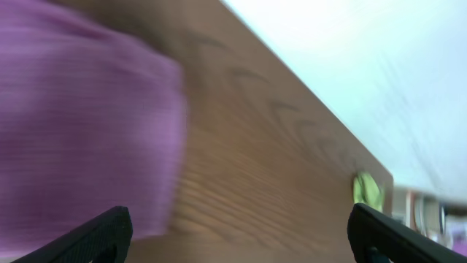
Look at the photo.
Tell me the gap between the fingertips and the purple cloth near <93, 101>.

The purple cloth near <93, 101> is 0.208 m away.

